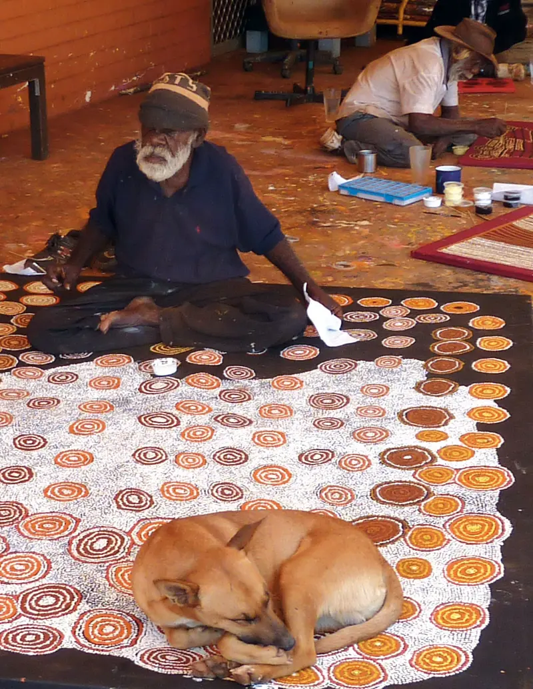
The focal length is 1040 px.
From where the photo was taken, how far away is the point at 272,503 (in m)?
2.67

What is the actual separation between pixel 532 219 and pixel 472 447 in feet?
8.28

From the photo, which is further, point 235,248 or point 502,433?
point 235,248

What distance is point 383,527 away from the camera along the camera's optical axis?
2562 millimetres

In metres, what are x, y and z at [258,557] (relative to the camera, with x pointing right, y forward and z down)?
(-0.02, 2.01, 0.41)

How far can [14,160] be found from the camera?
21.2 ft

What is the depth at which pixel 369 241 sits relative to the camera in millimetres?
4973

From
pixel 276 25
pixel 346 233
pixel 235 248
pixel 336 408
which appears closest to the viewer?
pixel 336 408

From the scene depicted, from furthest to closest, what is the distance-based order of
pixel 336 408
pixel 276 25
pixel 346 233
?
pixel 276 25 → pixel 346 233 → pixel 336 408

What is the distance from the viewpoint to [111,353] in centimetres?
367

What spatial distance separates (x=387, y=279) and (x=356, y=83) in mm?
2379

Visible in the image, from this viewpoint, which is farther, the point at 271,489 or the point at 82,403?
the point at 82,403

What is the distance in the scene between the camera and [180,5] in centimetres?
896

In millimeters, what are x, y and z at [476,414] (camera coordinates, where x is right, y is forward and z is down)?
(638, 3156, 213)

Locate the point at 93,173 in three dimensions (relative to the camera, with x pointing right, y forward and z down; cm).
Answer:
(-103, 619, -102)

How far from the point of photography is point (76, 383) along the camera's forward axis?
343 cm

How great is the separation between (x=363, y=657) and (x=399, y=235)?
321cm

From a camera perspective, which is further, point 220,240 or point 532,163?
point 532,163

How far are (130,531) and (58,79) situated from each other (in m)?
5.65

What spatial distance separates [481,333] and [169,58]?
595cm

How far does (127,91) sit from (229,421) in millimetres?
5755

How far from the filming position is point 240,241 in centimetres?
378

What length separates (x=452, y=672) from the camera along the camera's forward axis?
2.04 metres
